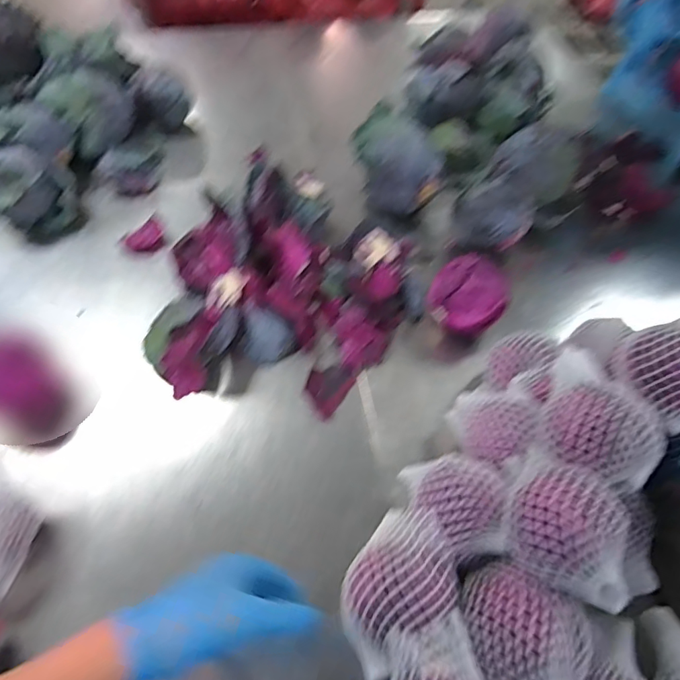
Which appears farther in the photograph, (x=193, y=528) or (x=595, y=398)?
(x=193, y=528)

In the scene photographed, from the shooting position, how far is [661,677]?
0.51m

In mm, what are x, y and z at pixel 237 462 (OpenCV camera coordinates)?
(-141, 169, 677)

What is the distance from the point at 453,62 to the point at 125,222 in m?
0.78

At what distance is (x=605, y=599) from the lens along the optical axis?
18.14 inches

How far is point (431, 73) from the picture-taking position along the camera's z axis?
107.7cm

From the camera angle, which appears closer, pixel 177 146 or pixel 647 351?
pixel 647 351

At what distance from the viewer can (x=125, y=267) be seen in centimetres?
89.2

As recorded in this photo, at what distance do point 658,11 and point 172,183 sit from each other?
105.5cm

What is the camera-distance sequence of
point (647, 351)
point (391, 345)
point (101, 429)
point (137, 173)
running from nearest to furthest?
point (647, 351)
point (101, 429)
point (391, 345)
point (137, 173)

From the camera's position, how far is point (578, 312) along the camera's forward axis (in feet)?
2.75

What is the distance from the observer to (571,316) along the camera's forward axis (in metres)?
0.82

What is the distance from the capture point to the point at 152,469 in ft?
2.21

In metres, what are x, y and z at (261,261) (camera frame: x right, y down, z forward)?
(-0.136, -0.135, 0.847)

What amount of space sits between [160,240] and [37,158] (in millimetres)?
268

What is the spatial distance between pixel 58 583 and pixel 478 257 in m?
0.72

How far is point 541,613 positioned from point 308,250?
611 mm

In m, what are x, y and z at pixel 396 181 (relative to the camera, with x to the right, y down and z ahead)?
(0.102, -0.285, 0.884)

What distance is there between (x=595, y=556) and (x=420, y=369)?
387mm

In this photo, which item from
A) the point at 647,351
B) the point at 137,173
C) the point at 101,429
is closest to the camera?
the point at 647,351

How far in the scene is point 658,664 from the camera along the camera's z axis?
0.53 metres

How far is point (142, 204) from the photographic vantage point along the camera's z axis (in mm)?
986

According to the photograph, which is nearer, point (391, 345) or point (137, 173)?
point (391, 345)
